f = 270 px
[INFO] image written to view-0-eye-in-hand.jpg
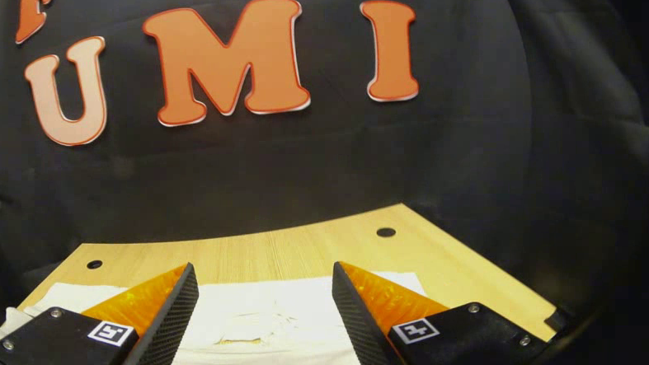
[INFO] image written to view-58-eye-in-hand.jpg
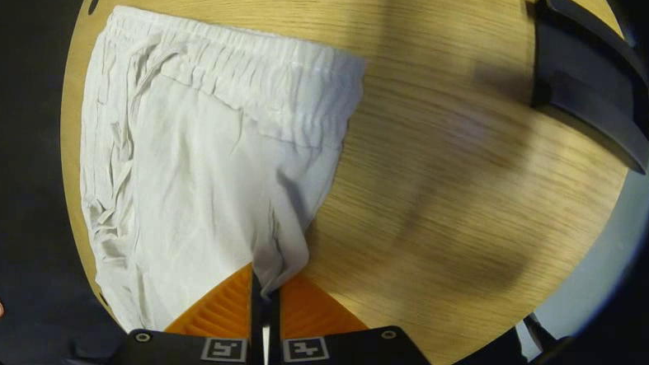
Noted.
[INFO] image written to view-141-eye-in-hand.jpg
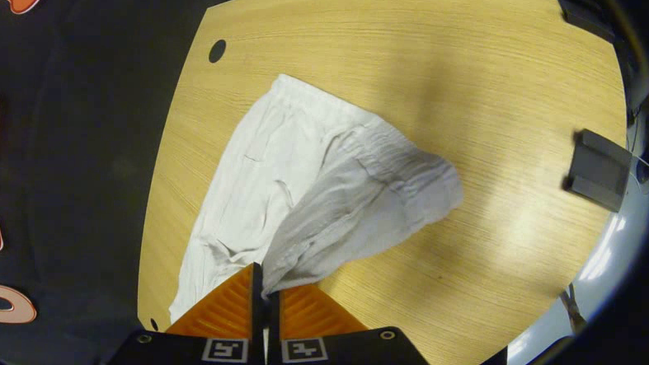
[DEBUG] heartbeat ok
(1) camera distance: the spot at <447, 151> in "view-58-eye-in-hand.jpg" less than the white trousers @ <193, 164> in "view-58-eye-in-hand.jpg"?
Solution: Yes.
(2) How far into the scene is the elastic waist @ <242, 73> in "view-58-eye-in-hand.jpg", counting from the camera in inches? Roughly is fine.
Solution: About 5 inches.
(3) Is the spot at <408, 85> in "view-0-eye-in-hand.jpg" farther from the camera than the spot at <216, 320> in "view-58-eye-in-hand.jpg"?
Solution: Yes.
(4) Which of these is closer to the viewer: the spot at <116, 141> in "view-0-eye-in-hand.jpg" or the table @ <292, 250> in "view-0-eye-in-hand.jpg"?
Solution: The spot at <116, 141> in "view-0-eye-in-hand.jpg".
